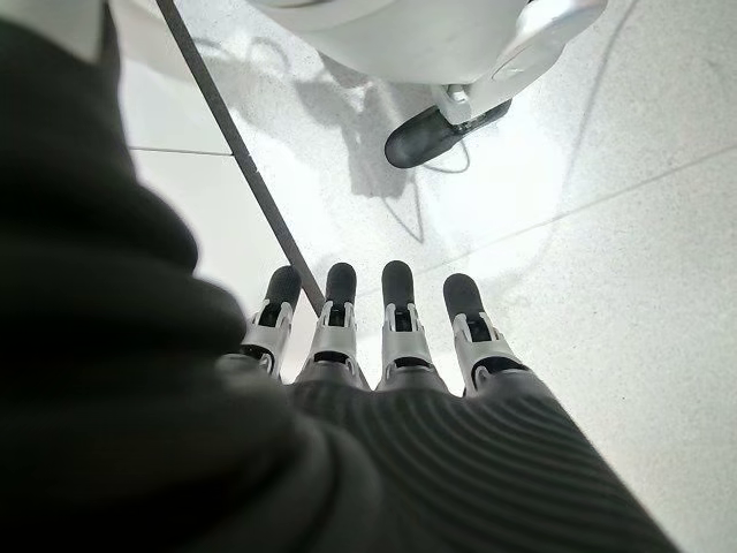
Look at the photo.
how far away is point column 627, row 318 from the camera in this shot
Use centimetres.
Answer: Depth: 50cm.
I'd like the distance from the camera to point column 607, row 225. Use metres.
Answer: 0.47m from the camera.
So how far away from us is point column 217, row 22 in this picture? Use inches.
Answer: Its depth is about 21in.
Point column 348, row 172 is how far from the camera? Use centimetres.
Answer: Close to 55cm.
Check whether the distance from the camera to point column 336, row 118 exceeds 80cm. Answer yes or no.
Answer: No
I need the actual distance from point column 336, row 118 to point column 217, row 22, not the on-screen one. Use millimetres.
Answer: Somewhere around 243mm.
